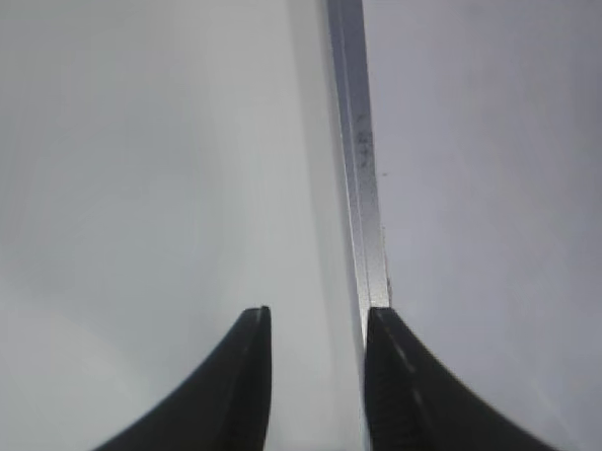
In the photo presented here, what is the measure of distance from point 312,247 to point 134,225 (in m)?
0.104

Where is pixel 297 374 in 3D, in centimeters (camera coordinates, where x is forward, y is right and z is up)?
(32.1, -0.2, -9.5)

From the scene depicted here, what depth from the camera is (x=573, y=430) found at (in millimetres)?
345

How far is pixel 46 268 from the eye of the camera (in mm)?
292

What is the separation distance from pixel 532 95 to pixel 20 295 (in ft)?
1.032

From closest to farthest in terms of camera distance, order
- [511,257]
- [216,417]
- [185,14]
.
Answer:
[216,417]
[185,14]
[511,257]

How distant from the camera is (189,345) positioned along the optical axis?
0.311 meters

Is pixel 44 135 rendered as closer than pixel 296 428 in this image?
Yes

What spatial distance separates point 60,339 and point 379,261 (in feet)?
0.645

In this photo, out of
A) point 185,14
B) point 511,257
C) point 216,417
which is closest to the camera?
point 216,417

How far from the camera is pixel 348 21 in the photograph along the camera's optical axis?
10.36 inches

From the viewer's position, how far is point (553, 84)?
27.9 cm

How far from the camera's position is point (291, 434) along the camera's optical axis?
33.3cm

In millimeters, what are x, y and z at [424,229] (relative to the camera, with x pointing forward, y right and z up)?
(299, 74, -2)

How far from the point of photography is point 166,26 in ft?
0.846

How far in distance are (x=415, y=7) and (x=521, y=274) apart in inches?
6.77

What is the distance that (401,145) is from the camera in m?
0.283

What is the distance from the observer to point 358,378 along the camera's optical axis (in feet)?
1.063

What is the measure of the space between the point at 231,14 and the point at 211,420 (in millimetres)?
232

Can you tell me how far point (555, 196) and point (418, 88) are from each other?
0.108 meters

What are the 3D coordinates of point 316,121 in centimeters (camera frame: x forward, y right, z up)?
(27.7, 0.9, 5.8)

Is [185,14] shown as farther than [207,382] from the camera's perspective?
Yes

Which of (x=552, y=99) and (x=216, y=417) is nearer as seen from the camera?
(x=216, y=417)
